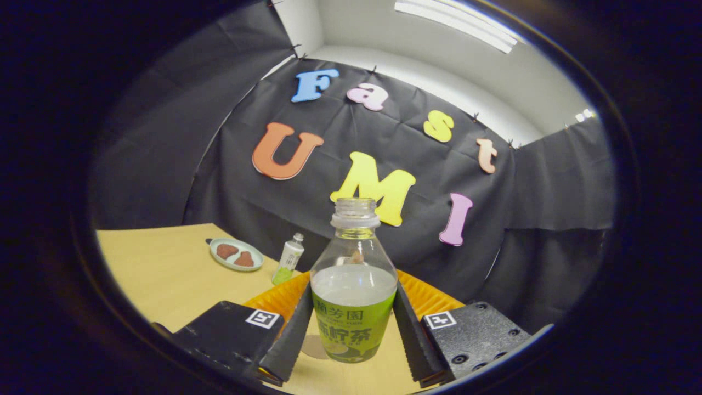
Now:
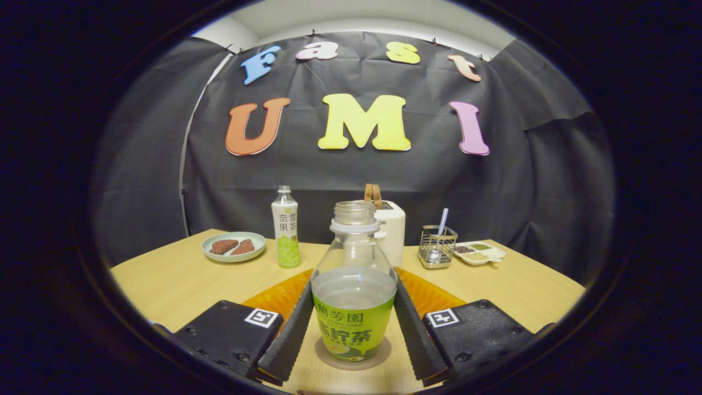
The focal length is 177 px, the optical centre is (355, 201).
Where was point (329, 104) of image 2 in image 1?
[353, 162]
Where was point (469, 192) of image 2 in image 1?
[428, 267]
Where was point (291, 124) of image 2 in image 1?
[315, 166]
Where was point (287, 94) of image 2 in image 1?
[323, 134]
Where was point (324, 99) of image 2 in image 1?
[352, 154]
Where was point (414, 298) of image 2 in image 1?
on the gripper
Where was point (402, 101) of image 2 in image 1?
[413, 180]
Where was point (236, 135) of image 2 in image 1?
[265, 153]
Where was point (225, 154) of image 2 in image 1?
[248, 164]
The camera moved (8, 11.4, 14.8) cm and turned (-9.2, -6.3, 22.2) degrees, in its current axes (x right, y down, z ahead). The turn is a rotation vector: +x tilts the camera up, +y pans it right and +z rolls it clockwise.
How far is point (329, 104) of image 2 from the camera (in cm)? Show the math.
Same point in image 1: (353, 162)
Lens distortion: too large to triangulate
Estimated depth ≈ 56.5 cm
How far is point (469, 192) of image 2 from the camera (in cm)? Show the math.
Same point in image 1: (428, 267)
Lens distortion: too large to triangulate
Estimated depth ≈ 57.7 cm
